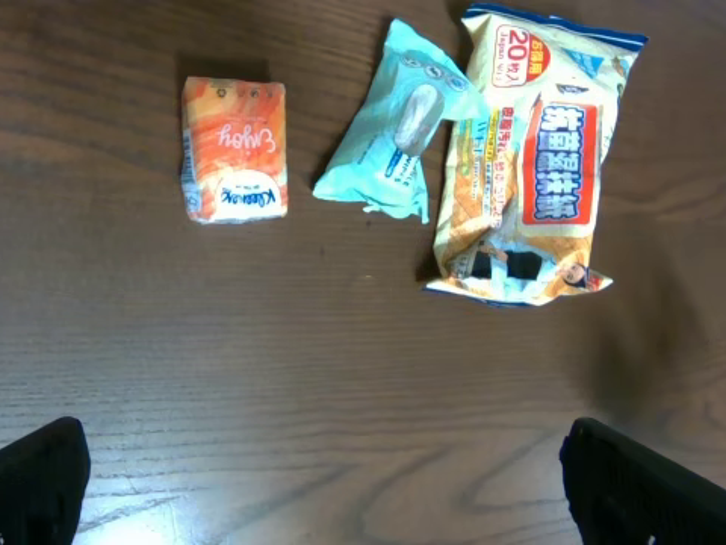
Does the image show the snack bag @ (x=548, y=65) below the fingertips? No
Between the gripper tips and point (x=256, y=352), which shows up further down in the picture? The gripper tips
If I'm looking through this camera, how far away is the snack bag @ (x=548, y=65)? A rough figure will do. About 309 mm
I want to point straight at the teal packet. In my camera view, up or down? Up
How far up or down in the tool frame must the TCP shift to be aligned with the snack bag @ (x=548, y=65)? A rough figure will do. 54 mm up
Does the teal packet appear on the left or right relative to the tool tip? Right
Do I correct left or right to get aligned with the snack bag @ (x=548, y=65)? Right
